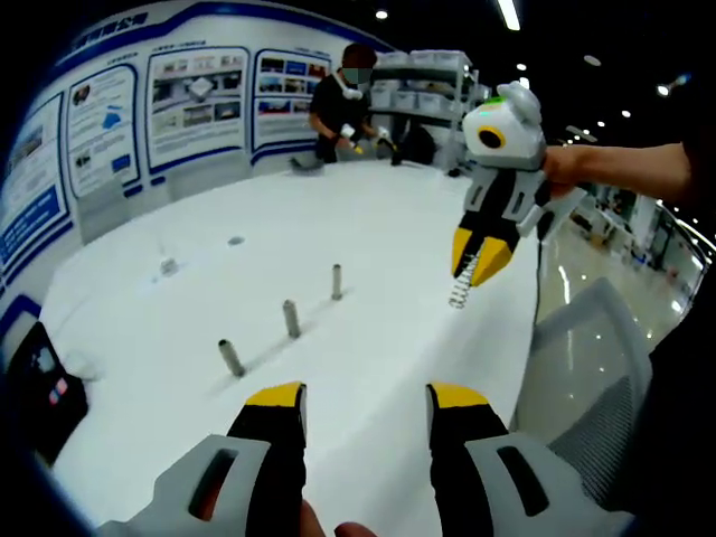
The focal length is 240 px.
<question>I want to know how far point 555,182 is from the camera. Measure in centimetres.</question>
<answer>18.7</answer>
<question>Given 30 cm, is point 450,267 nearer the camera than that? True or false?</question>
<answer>false</answer>
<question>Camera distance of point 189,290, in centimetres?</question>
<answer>33.7</answer>
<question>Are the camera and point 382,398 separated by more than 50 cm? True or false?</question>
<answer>false</answer>
